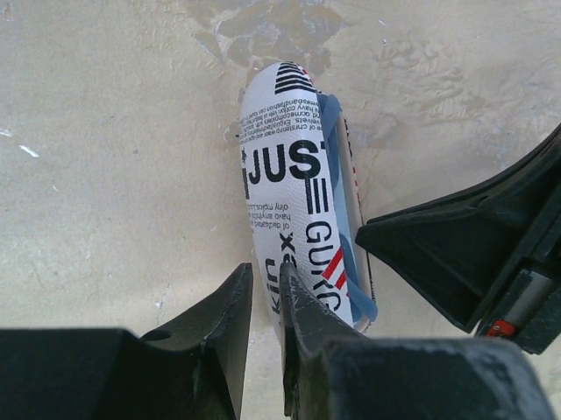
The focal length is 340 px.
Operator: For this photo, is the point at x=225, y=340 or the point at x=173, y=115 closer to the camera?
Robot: the point at x=225, y=340
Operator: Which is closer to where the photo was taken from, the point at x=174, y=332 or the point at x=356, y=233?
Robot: the point at x=174, y=332
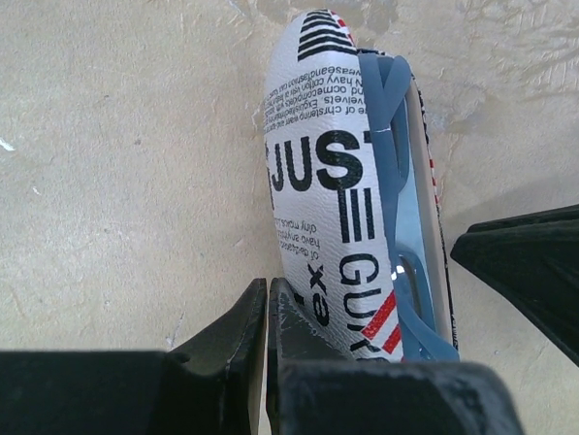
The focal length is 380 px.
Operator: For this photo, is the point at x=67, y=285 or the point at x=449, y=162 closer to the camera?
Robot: the point at x=67, y=285
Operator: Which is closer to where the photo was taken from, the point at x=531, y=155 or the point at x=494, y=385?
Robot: the point at x=494, y=385
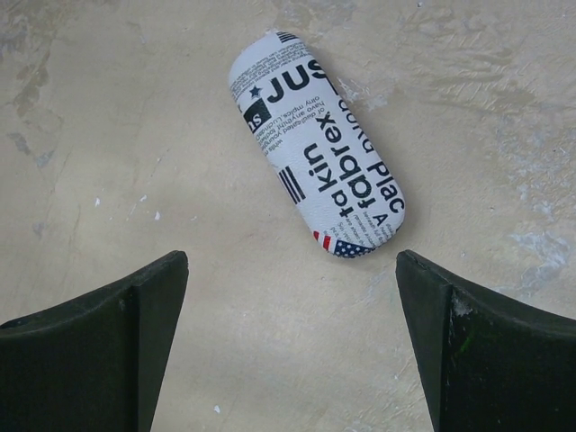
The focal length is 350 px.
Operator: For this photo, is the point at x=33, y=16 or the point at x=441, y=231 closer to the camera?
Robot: the point at x=441, y=231
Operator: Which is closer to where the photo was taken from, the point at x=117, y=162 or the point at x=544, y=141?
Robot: the point at x=544, y=141
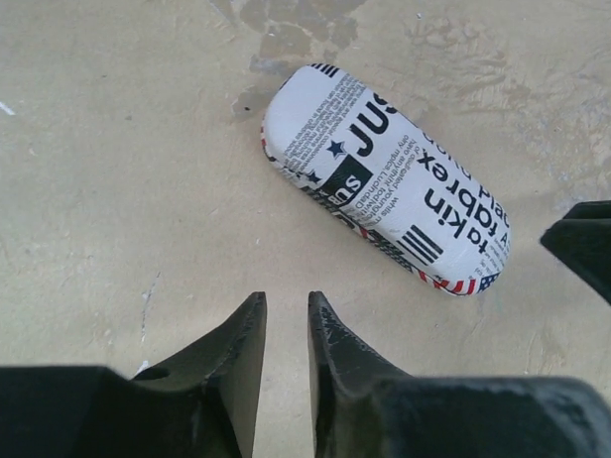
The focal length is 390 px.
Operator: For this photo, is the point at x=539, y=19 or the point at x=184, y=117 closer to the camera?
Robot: the point at x=184, y=117
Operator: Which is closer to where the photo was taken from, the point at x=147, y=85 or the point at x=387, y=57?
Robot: the point at x=147, y=85
